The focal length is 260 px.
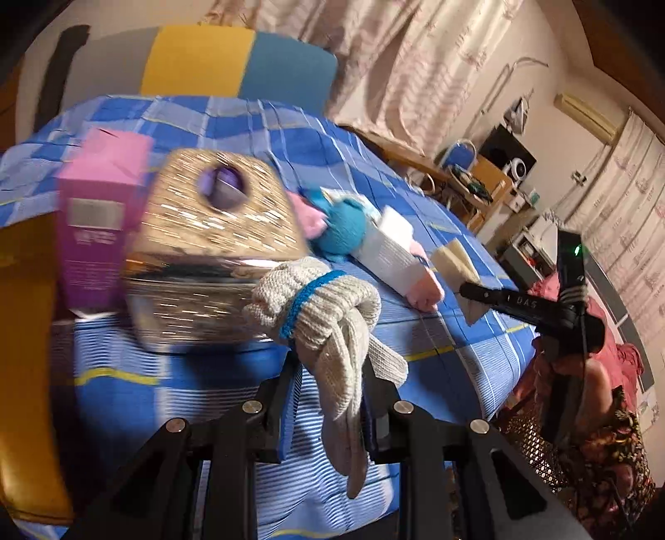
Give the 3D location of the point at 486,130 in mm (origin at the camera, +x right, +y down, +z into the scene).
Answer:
(1408, -1402, 1589)

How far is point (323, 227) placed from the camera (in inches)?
11.99

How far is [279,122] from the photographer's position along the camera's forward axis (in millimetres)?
570

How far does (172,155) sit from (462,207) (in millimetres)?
2173

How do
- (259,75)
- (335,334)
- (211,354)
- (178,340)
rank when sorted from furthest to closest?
(259,75) → (211,354) → (178,340) → (335,334)

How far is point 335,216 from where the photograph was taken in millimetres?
301

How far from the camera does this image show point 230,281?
133 millimetres

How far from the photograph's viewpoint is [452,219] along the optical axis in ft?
2.292

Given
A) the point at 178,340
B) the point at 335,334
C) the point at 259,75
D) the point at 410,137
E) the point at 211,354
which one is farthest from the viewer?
the point at 410,137

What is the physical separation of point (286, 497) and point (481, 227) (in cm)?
238.1

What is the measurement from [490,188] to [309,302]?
2.290m

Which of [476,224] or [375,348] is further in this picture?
[476,224]

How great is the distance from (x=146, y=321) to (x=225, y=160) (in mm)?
150

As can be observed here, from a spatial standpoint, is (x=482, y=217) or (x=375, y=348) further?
(x=482, y=217)

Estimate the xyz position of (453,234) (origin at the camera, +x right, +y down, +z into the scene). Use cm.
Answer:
(33.0, -14.5, 59.8)

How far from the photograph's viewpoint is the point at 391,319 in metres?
0.294

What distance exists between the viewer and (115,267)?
0.133 meters

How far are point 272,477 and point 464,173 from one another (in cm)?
199.6

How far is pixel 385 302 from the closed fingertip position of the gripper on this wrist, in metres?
0.194

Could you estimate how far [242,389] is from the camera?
177mm

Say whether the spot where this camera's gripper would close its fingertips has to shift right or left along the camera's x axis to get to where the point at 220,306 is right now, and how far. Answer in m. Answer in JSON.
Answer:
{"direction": "left", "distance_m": 0.063}

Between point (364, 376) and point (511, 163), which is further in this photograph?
point (511, 163)

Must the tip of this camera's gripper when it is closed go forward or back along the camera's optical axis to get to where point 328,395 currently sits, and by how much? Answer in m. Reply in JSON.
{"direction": "back", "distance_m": 0.044}

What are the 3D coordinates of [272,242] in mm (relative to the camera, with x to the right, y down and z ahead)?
(-33, -28, 149)

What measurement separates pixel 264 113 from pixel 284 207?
0.647 metres

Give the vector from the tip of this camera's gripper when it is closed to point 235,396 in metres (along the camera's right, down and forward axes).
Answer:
(-0.068, 0.045, 0.040)

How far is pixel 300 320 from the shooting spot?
9.7 centimetres
